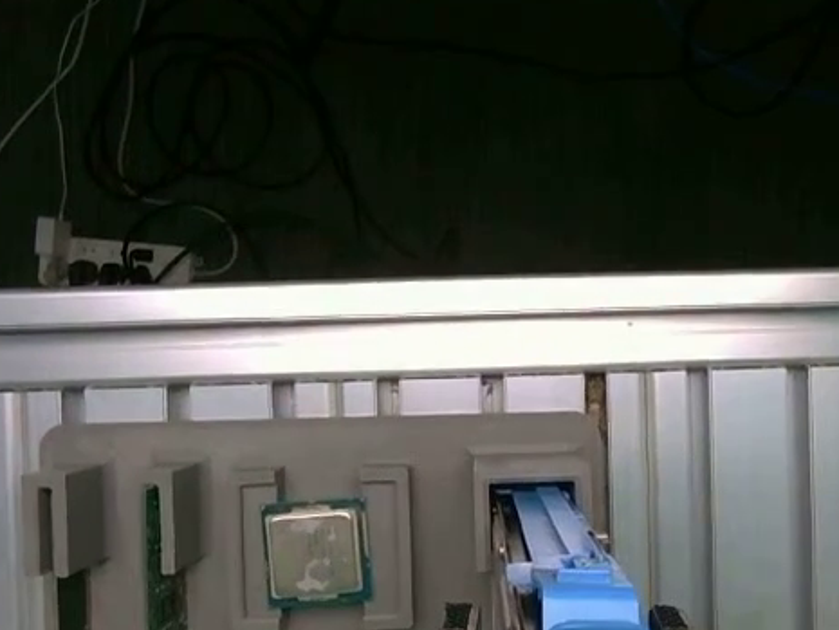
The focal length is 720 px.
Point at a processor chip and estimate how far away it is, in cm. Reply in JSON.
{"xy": [314, 540], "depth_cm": 25.2}
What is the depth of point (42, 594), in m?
0.267
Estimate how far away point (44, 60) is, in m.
1.085
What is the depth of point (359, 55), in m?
1.089
